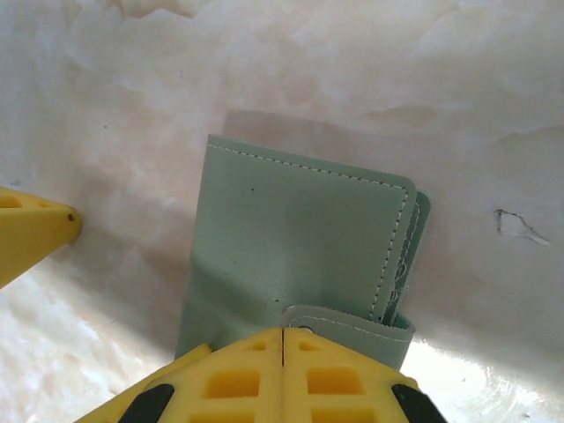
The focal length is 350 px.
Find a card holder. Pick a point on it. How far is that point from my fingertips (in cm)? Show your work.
Where the fingertips would meet: at (284, 346), depth ≈ 9.3 cm
Card holder: at (302, 237), depth ≈ 10.6 cm
Forward = object depth − fingertip depth = 10.6 − 9.3 = 1.3 cm
Right of the fingertips ≈ 0.6 cm
Down from the fingertips ≈ -2.9 cm
Straight-line distance = √(forward² + right² + down²) = √(1.3² + 0.6² + (-2.9)²) = 3.2 cm
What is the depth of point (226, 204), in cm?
11.7
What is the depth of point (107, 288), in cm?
17.0
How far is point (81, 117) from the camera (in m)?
0.163
